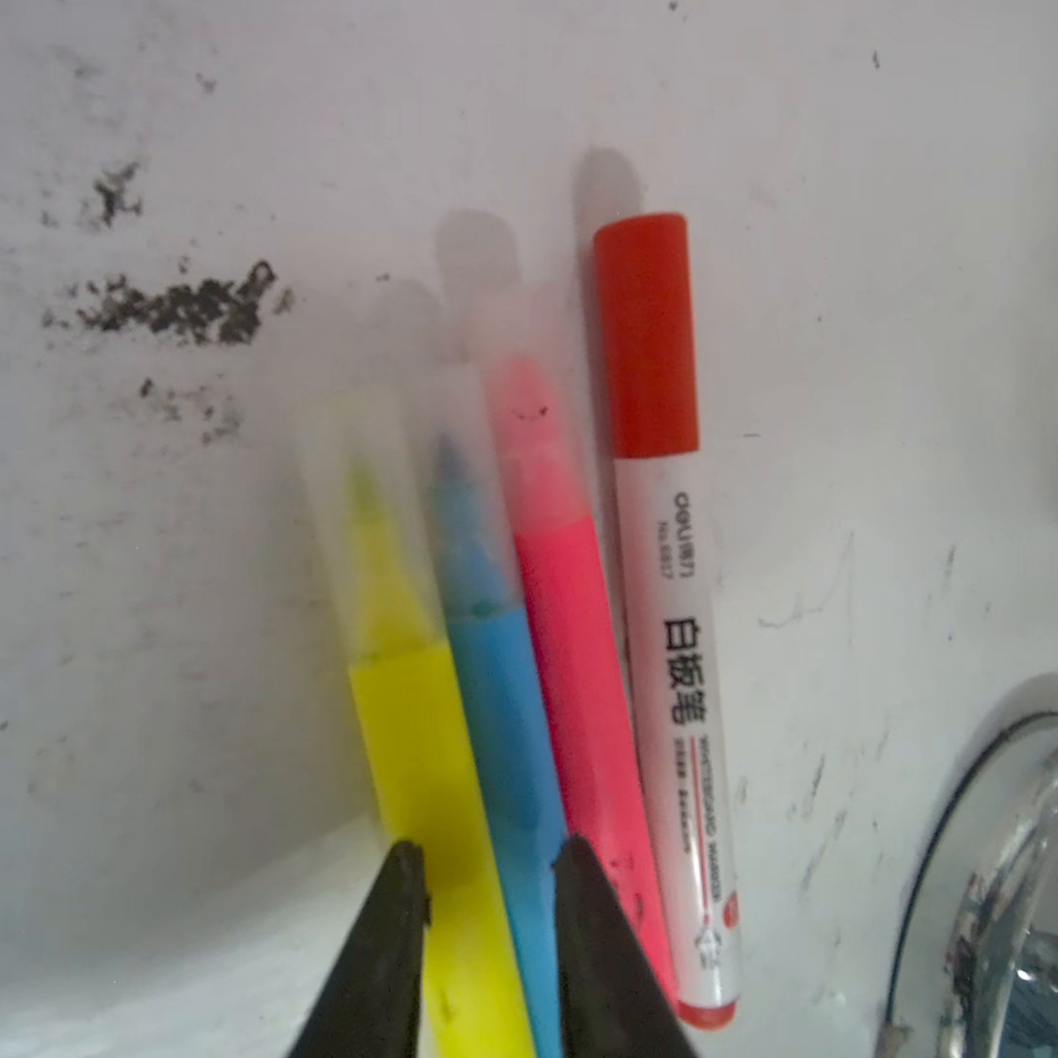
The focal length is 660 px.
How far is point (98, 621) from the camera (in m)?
0.087
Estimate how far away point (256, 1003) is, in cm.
10.0
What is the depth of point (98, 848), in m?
0.088
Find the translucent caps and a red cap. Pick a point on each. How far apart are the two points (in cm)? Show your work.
Translucent caps: pixel (359, 508), depth ≈ 10.0 cm
Red cap: pixel (649, 334), depth ≈ 11.2 cm
Difference in the image plane ≈ 5.4 cm
Depth difference = 11.2 - 10.0 = 1.2 cm
Straight-line distance = √(difference in the image plane² + depth difference²) = √(5.4² + 1.2²) = 5.5 cm
